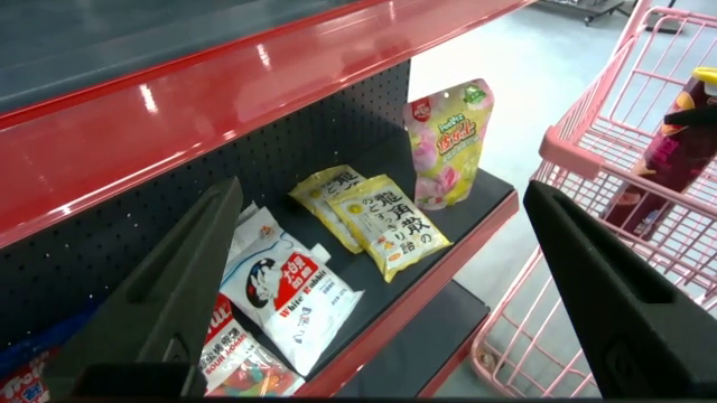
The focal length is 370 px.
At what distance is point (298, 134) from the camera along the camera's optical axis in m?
0.65

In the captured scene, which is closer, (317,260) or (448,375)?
(317,260)

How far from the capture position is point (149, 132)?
15.6 cm

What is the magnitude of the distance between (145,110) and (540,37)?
295.9 cm

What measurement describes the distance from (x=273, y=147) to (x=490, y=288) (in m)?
0.75

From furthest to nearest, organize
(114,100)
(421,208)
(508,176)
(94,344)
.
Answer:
1. (508,176)
2. (421,208)
3. (114,100)
4. (94,344)

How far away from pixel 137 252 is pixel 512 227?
1069 millimetres

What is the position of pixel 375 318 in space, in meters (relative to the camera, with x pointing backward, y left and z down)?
(-0.526, -0.024, 0.156)

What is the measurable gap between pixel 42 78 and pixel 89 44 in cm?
4.0

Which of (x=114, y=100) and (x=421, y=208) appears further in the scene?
(x=421, y=208)

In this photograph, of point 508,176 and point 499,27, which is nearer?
point 508,176

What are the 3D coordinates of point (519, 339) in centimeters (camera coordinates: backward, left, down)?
(-95.0, -41.6, 33.7)

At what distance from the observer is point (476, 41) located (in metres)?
2.47

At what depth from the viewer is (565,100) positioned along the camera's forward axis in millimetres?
1988

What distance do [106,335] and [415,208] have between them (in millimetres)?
583

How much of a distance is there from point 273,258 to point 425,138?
0.971ft

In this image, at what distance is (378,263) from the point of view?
57.2 cm

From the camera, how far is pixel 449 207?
66.3 centimetres

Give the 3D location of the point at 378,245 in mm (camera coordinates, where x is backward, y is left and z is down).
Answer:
(-577, -30, 56)

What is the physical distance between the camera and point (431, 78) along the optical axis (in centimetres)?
214.3

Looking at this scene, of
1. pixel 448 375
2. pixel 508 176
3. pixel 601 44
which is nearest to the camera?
pixel 448 375

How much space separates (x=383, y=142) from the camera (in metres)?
0.80

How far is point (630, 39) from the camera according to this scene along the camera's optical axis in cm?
64.2
